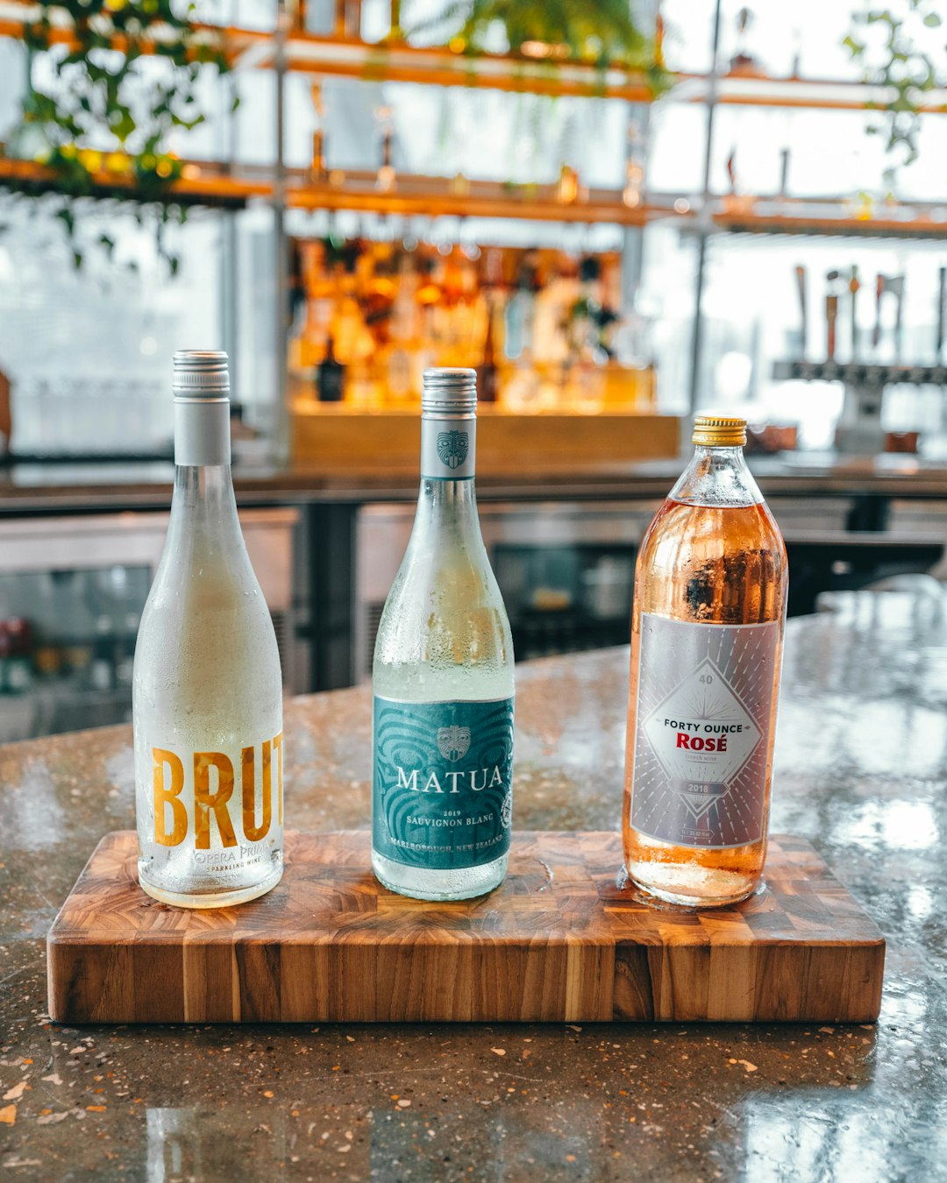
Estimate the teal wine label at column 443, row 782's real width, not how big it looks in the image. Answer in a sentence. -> Width-wise, the teal wine label at column 443, row 782 comes in at 3.0 inches.
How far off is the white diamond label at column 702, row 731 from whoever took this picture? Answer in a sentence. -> The distance from the camera to the white diamond label at column 702, row 731 is 38.0 inches.
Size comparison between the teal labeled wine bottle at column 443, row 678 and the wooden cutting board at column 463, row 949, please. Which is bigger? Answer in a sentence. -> The larger object between the teal labeled wine bottle at column 443, row 678 and the wooden cutting board at column 463, row 949 turns out to be the wooden cutting board.
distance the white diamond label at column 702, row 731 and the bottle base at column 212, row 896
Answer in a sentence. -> Going straight from the white diamond label at column 702, row 731 to the bottle base at column 212, row 896 covers 11.3 inches.
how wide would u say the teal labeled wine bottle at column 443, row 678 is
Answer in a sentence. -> A grasp on the teal labeled wine bottle at column 443, row 678 requires a jaw opening of about 3.0 inches.
